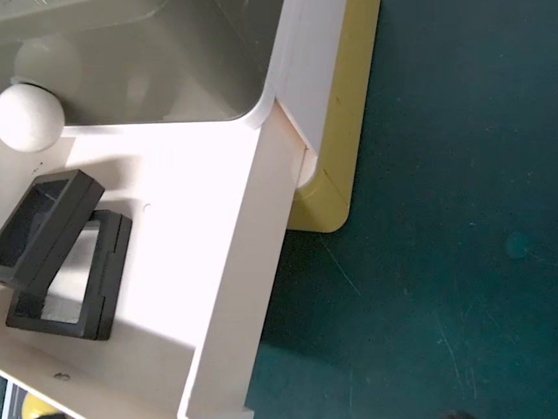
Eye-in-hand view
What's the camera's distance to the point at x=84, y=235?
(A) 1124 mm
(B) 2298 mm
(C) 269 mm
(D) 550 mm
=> (C)
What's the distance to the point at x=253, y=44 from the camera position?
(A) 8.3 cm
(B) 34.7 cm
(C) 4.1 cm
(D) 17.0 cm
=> (D)
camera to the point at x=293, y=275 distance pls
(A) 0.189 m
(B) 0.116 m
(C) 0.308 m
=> (C)
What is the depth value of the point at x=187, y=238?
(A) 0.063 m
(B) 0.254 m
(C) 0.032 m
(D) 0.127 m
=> (B)
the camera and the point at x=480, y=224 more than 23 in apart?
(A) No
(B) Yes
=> (A)
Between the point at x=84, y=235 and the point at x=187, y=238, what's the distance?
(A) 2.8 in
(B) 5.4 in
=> (A)
